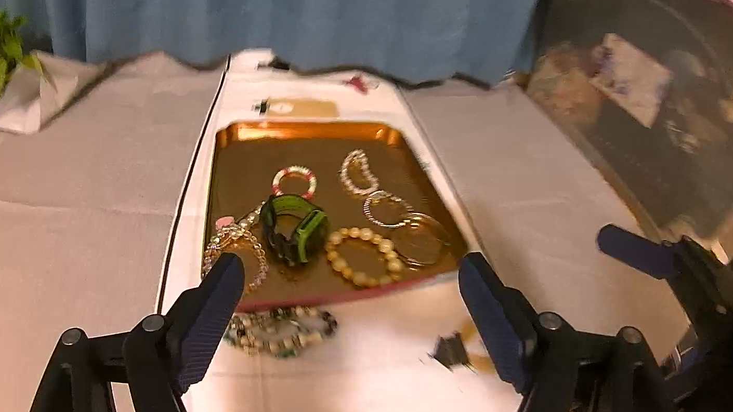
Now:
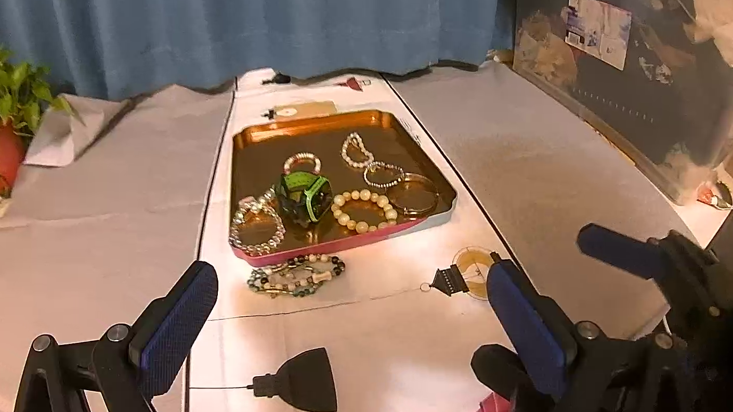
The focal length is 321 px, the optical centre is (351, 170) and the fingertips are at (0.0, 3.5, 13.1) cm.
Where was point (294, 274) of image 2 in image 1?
[278, 329]
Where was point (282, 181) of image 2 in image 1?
[270, 206]
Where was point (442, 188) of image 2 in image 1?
[451, 237]
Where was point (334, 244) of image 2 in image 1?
[325, 297]
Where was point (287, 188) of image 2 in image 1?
[275, 215]
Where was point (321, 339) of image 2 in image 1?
[304, 409]
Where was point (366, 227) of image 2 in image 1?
[365, 279]
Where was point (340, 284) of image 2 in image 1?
[329, 347]
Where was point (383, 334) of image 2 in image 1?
[374, 410]
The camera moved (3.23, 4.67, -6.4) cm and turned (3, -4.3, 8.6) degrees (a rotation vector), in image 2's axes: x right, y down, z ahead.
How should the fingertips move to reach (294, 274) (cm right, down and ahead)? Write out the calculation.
Match in image 1: (278, 329)
Lens distortion: too large to triangulate
Depth ~ 28.7 cm
Right of the camera ~ -5.3 cm
Down from the camera ~ 9.8 cm
From the fingertips = (right, down, depth) - fingertips = (-5.3, 9.8, 28.7) - (0.0, 3.5, 13.1) = (-5.3, 6.3, 15.6) cm
Between the fingers? no
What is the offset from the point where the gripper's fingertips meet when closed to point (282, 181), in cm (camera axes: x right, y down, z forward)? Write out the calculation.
Match in image 1: (270, 206)
Lens distortion: small
With the camera's turn undone = (270, 206) rotated by (-3, 4.3, -8.6) degrees = (302, 232)
Disparity in y = 232 - 181 = 51 px
Pixels from centre = 232 - 170 = 62 px
Depth = (focal length * move down - pixels from centre * move ahead) / disparity = (321 * 4.67 - 62 * (-6.4)) / 51 = (1499.07 - (-396.8)) / 51 = 1895.87 / 51 = 37.2 cm
Right of the camera = (x - centre x) * depth / focal length = (282 - 351) * 37.2 / 321 = -8.0 cm
Down from the camera = (y - centre y) * depth / focal length = (181 - 170) * 37.2 / 321 = 1.3 cm
From the fingertips = (right, down, depth) - fingertips = (-8.0, 1.3, 37.2) - (0.0, 3.5, 13.1) = (-8.0, -2.2, 24.1) cm
Between the fingers? no
